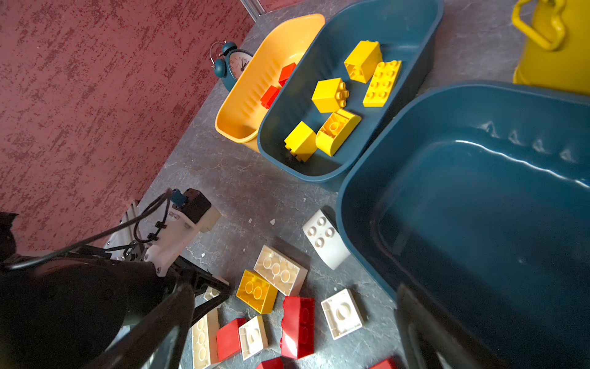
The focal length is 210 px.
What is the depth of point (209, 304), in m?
0.267
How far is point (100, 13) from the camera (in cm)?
50.6
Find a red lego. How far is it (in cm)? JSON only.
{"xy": [298, 309], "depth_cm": 20.8}
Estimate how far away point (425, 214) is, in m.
0.203
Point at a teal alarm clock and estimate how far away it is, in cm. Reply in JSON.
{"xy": [234, 59], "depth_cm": 47.5}
